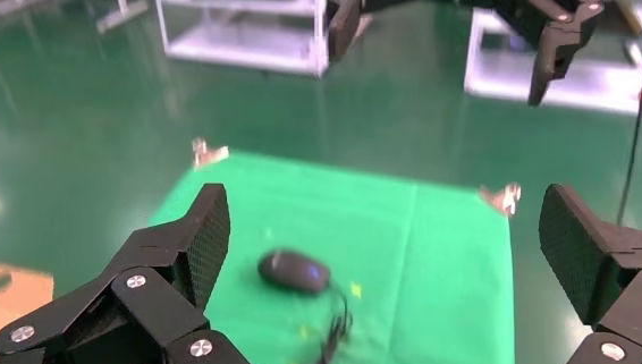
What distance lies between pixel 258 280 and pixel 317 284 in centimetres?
8.7

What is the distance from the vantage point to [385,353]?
0.592 m

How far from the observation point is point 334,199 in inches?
31.12

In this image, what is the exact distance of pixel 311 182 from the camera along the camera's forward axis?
822 millimetres

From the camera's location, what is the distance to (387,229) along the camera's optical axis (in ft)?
2.430

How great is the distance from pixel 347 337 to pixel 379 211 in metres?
0.222

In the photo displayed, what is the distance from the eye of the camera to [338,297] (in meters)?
0.651

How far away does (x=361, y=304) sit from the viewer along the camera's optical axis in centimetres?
64.4

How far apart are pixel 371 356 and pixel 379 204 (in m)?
0.258

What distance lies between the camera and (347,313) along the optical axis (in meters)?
0.633

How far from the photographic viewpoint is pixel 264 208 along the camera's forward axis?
0.781 meters

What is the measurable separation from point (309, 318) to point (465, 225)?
28.0cm

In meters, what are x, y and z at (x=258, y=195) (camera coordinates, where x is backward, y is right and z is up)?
(-0.801, -0.099, -0.021)

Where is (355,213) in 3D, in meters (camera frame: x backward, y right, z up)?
(-0.767, 0.055, -0.049)

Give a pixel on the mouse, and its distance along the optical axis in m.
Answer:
[295,269], 0.648 m
